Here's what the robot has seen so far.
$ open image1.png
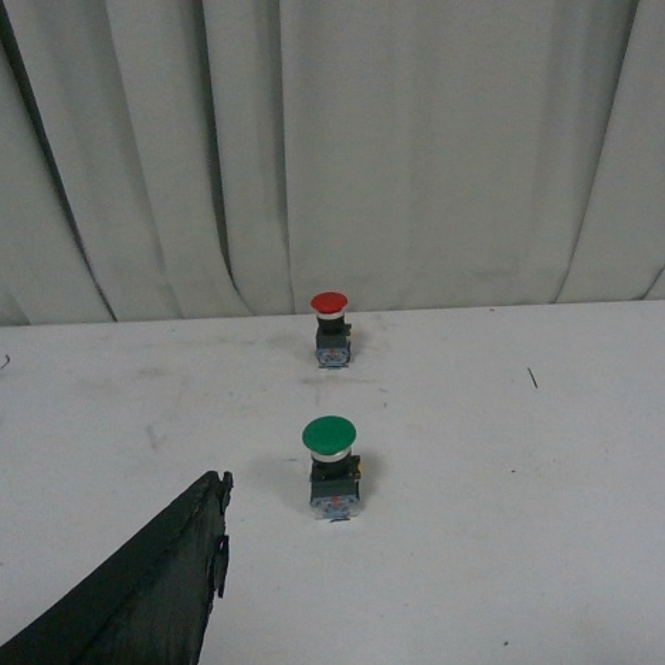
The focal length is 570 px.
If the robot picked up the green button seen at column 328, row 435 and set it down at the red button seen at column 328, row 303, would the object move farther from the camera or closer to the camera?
Farther

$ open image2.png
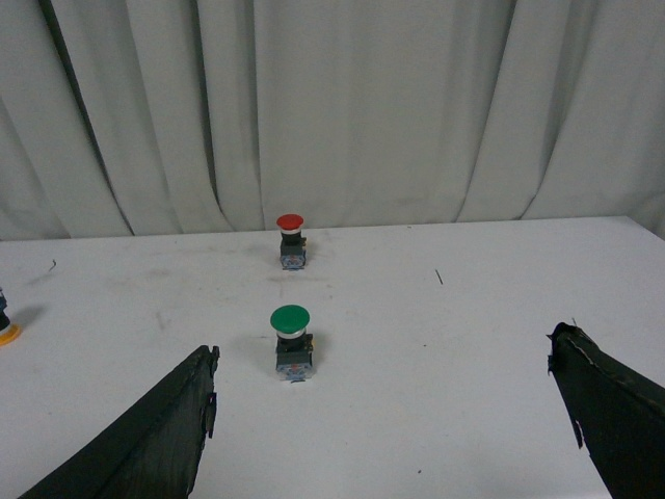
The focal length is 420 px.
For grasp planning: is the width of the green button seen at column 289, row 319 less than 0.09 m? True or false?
True

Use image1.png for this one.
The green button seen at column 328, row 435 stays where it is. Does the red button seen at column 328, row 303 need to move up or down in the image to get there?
Down

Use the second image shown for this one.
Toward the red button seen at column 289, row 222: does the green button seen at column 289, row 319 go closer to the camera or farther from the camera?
Farther

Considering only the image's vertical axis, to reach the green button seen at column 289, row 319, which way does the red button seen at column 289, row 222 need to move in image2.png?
Down

